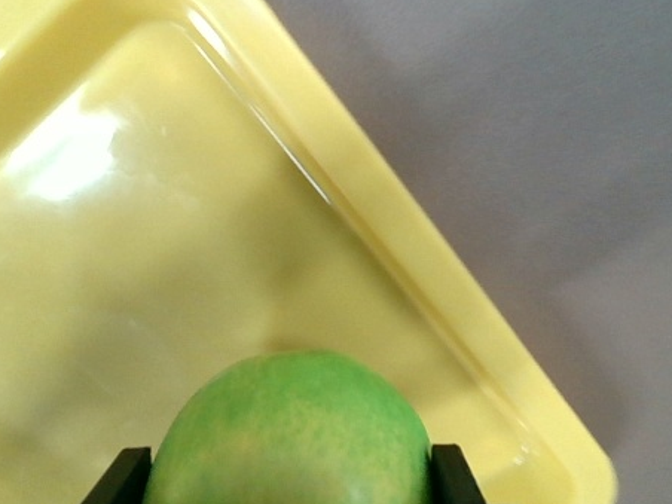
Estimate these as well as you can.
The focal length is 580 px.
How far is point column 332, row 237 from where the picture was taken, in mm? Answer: The camera is 189 mm from point column 332, row 237.
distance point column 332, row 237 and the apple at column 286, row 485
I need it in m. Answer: About 0.085 m, straight-line.
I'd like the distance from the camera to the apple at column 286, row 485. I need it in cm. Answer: Somewhere near 12.6 cm.
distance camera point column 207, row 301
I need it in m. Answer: 0.200 m or so.
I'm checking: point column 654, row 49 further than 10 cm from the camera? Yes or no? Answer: Yes
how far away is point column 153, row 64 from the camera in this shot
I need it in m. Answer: 0.166 m, roughly.
